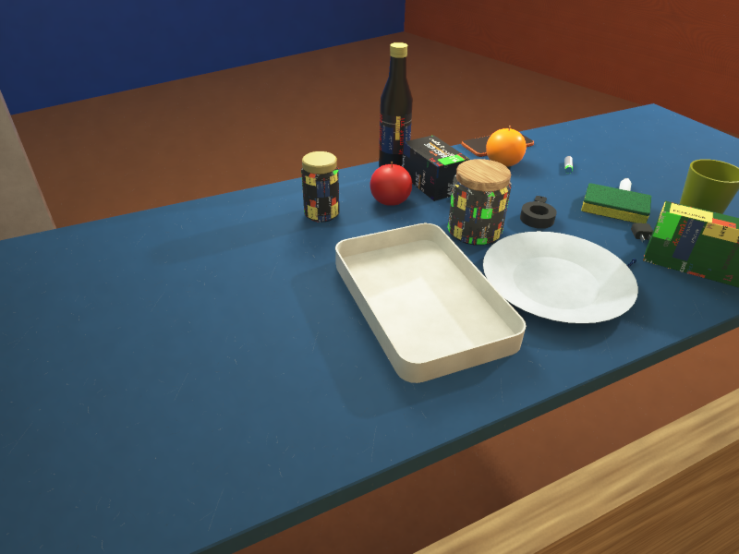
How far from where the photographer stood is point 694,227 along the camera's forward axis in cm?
78.2

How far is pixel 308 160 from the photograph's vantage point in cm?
87.2

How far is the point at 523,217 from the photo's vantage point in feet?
3.038

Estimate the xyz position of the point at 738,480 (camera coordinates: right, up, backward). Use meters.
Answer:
(0.206, -0.114, -0.303)

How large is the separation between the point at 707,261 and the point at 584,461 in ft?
2.802

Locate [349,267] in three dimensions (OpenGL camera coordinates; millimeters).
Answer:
(-30, 15, -819)

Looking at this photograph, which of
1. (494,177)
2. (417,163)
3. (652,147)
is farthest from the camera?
(652,147)

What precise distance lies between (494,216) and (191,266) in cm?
46.8

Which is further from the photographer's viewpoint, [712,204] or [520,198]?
[520,198]

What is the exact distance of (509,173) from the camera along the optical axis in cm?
83.0

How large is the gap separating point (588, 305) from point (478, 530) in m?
0.604

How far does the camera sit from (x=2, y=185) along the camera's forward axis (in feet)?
6.765

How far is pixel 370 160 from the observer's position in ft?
9.468

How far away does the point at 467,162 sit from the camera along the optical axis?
0.856m

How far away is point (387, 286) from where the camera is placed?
78.4 centimetres

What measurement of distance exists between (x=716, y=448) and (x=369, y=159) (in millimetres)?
2745

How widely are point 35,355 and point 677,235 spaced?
88.9cm

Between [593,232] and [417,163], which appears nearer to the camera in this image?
[593,232]

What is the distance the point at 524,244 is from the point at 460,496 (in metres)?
0.809

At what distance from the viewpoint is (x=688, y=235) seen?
0.792 meters

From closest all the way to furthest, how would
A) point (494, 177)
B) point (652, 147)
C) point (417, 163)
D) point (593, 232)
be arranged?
point (494, 177) → point (593, 232) → point (417, 163) → point (652, 147)

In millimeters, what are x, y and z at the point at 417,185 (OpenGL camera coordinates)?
(89, 172, -1019)
